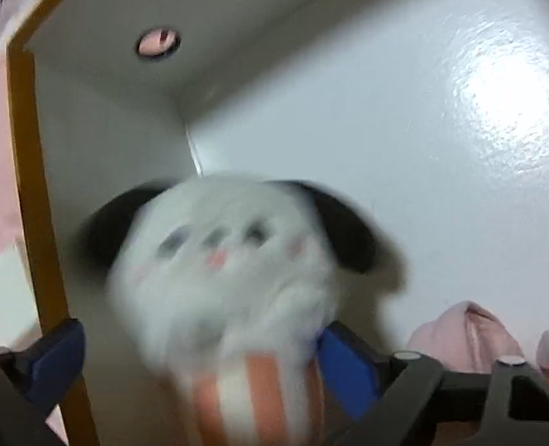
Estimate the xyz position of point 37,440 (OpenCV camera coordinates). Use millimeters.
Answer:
(-33, 32, 58)

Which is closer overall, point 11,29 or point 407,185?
point 407,185

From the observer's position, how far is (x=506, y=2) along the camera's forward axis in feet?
0.592

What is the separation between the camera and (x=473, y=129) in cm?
18.8

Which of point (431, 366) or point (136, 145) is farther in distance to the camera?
point (136, 145)

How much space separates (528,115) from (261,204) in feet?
0.413

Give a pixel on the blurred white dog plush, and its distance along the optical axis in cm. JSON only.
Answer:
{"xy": [237, 258], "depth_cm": 11.9}

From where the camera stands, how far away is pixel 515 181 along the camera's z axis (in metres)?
0.178

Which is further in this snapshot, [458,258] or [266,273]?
[458,258]

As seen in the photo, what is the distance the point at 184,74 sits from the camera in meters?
0.248

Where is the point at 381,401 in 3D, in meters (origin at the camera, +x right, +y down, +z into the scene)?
(0.019, 0.030, 0.077)

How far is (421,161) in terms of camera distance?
197 mm

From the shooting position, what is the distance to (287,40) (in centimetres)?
23.1

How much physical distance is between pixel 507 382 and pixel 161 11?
195 mm

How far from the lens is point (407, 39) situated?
0.203m

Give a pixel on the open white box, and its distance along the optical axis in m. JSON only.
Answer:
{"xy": [501, 52], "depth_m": 0.182}

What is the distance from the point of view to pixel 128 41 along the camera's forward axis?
208mm

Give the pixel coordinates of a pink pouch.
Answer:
(466, 335)

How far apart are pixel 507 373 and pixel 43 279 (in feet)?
0.497
